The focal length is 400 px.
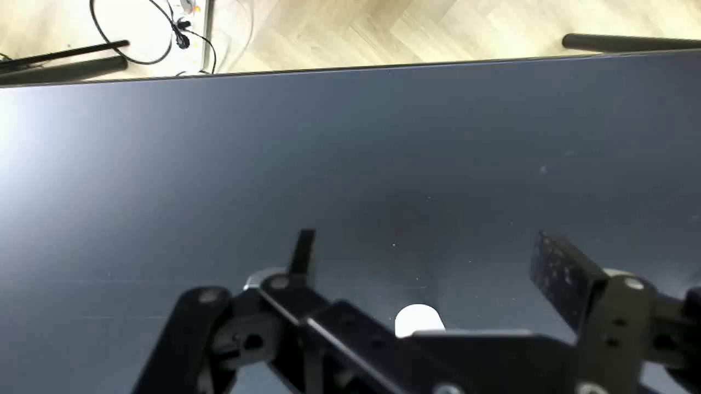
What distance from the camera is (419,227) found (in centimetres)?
48.9

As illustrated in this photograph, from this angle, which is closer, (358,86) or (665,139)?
(358,86)

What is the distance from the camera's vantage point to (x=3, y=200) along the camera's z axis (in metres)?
0.461

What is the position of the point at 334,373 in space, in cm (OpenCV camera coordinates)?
(-0.4, 4.4, 10.0)

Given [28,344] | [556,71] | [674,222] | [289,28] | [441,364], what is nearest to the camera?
[441,364]

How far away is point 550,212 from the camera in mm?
483

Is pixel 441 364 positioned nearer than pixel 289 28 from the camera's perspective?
Yes

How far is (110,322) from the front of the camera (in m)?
0.535

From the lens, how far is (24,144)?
0.434 meters

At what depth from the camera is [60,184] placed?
454 millimetres

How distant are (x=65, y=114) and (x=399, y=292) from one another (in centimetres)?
43.3

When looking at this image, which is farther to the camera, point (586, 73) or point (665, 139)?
point (665, 139)

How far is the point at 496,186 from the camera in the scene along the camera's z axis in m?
0.468

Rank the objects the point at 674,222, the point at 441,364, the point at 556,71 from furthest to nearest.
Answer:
1. the point at 674,222
2. the point at 556,71
3. the point at 441,364

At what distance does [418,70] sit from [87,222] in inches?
16.40

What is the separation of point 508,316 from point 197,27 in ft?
4.204

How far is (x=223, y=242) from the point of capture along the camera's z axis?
490 mm

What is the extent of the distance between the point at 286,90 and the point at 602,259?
44.4cm

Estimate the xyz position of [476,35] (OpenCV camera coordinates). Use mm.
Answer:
(407, -540, 1324)

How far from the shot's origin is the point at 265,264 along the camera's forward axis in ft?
1.652

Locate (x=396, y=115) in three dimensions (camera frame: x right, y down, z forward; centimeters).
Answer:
(4.7, -9.0, 43.2)

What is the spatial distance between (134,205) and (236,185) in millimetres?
123
